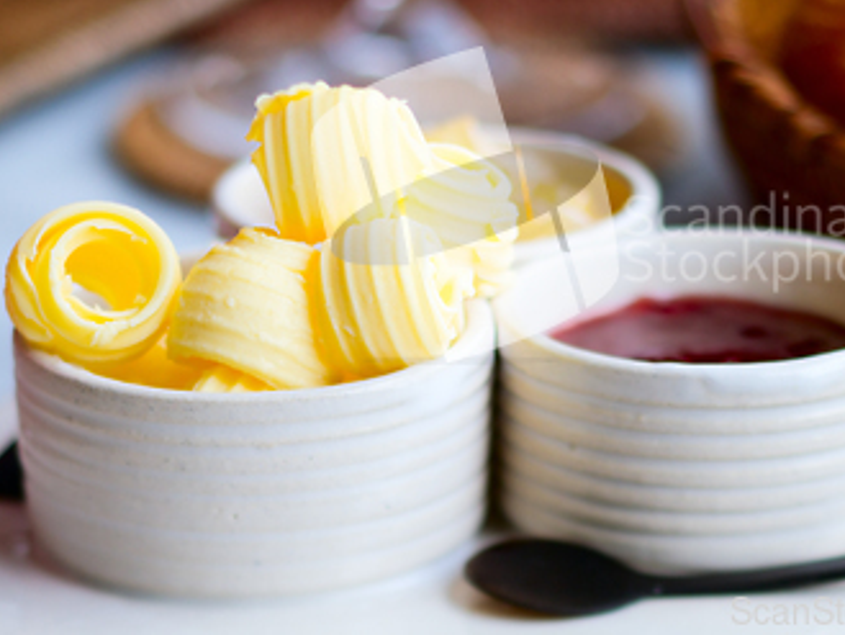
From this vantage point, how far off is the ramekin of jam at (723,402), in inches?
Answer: 12.3 inches
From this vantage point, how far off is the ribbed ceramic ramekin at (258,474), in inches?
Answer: 12.0 inches
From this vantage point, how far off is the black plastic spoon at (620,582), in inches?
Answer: 12.4 inches
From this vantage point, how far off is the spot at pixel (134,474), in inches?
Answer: 12.0 inches
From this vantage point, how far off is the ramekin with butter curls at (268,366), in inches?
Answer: 12.0 inches
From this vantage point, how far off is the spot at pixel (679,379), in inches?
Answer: 12.3 inches
